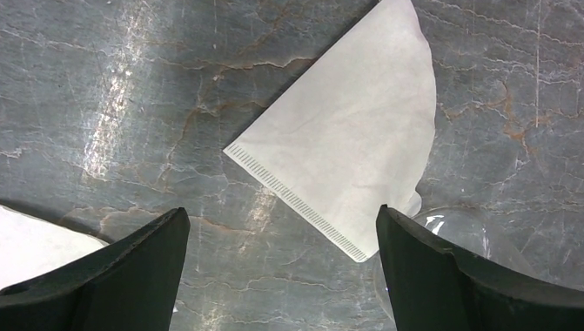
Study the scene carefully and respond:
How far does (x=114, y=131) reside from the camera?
181 millimetres

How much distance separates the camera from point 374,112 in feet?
0.651

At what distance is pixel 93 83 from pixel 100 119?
1.7 cm

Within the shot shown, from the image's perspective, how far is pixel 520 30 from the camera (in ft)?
0.663

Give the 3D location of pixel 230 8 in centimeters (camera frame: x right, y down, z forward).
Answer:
(-2.8, -7.1, 17.1)

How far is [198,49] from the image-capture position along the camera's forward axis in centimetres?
17.5

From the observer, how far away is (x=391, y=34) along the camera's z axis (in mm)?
185

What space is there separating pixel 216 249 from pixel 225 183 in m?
0.042

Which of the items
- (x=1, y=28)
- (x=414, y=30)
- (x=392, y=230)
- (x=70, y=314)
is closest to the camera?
(x=70, y=314)

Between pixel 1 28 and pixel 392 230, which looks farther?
pixel 1 28

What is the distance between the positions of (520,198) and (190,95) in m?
0.216

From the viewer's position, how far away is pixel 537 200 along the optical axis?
25.0 cm

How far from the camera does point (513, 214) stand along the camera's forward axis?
0.822 ft

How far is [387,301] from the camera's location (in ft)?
0.846

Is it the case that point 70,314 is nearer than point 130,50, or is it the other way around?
point 70,314

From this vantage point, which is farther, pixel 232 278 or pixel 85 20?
pixel 232 278

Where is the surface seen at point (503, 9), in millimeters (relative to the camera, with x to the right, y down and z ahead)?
(110, -81, 196)

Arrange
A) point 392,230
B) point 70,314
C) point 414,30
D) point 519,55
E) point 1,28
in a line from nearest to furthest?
1. point 70,314
2. point 392,230
3. point 1,28
4. point 414,30
5. point 519,55

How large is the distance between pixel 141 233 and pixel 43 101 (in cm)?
10.3

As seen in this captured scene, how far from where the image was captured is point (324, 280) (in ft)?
0.790

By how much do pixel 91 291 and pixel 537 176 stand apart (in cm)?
26.1

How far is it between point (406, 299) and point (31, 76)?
0.587ft

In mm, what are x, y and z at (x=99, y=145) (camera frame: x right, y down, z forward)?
(-94, -10, 182)
